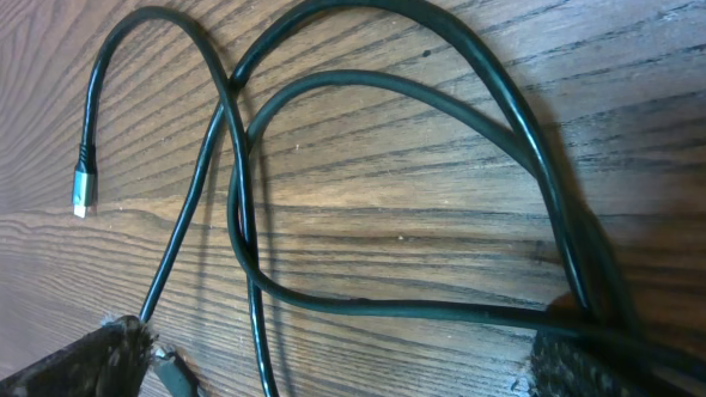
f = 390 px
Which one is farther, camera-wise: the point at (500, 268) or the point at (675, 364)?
The point at (500, 268).
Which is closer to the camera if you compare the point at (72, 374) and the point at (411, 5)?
The point at (72, 374).
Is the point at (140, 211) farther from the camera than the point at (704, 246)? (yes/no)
Yes.
